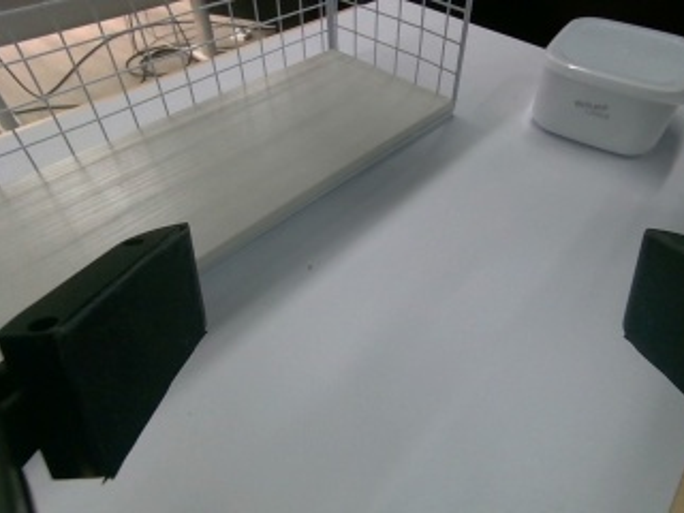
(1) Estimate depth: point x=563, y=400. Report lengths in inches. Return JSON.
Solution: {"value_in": 8.9}
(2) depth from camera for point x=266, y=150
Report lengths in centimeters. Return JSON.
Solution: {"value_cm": 35.2}
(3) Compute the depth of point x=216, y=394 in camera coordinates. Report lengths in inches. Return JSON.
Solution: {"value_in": 9.2}
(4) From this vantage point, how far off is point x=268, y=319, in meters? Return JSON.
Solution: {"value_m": 0.265}
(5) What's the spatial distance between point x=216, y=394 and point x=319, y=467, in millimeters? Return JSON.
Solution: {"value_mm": 63}
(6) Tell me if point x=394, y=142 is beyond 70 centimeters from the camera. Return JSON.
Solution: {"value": false}
